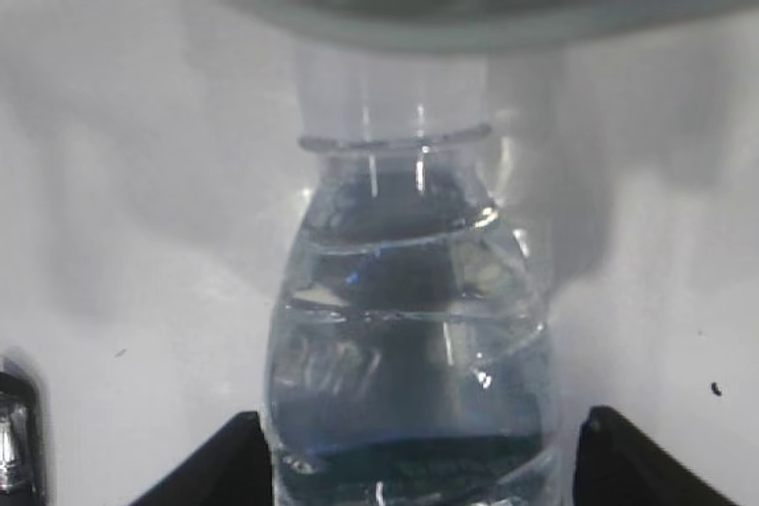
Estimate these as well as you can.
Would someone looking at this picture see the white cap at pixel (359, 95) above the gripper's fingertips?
Yes.
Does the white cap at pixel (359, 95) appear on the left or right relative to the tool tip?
Pretty sure it's left.
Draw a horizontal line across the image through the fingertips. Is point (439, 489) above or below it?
Point (439, 489) appears below the fingertips in the image.
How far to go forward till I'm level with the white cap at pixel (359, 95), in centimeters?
4.5 cm along the approach axis.
